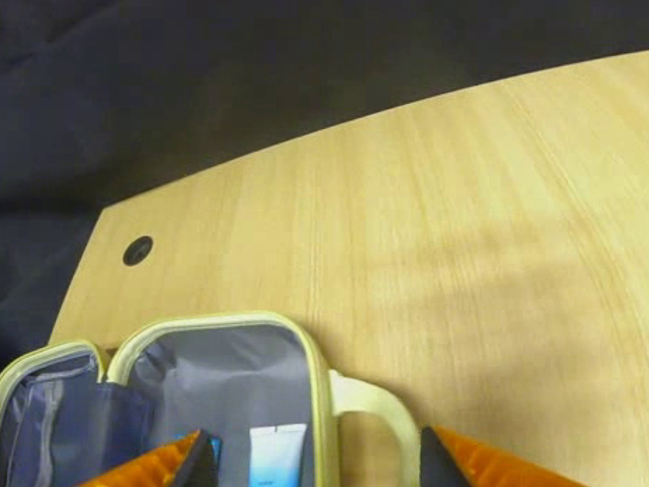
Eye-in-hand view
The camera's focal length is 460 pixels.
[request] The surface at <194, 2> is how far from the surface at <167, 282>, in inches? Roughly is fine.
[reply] roughly 14 in
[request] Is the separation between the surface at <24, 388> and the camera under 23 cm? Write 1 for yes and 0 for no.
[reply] 0
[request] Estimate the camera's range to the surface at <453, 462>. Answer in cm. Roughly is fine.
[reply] 12 cm, roughly.
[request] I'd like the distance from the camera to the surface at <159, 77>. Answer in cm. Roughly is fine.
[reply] About 44 cm.
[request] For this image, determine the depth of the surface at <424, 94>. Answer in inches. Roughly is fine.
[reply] The depth is 19 in.
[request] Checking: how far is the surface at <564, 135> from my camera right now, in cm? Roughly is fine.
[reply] Roughly 42 cm from the viewpoint.
